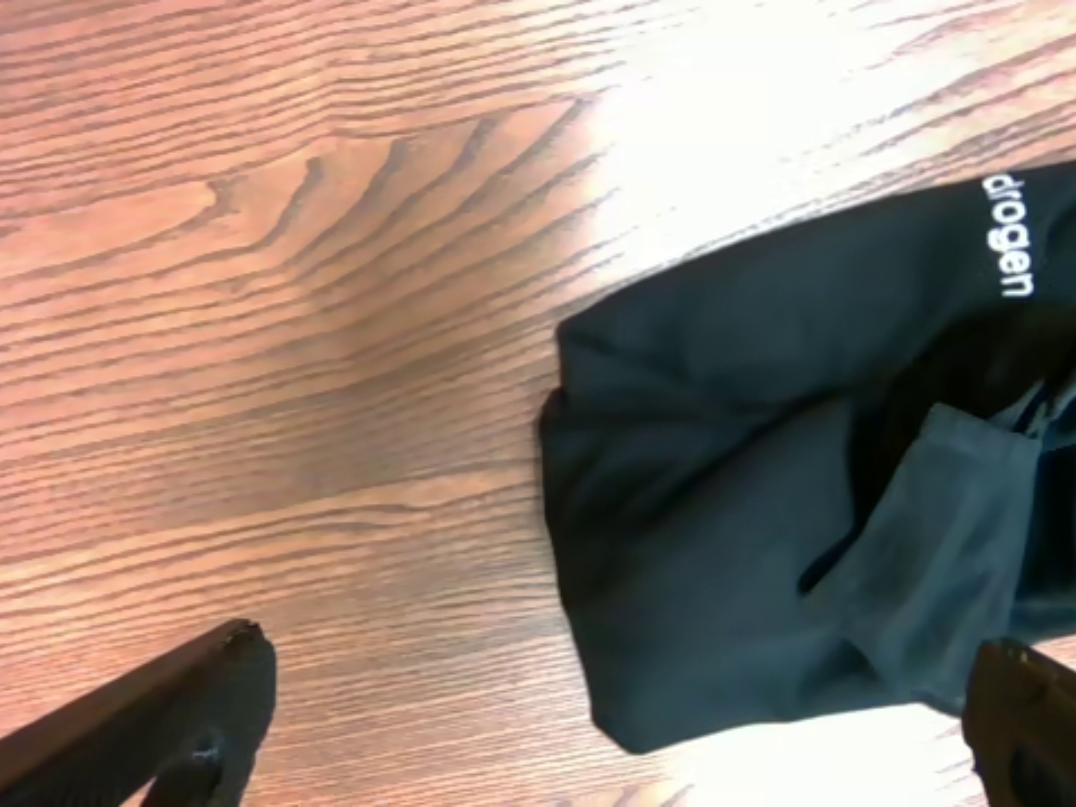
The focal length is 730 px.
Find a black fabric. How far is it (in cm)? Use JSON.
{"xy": [938, 427], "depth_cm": 21.4}
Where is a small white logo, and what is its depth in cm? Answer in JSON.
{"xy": [1007, 238], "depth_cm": 24.5}
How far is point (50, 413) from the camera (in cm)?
27.1
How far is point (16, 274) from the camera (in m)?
0.258
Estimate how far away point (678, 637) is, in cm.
25.1
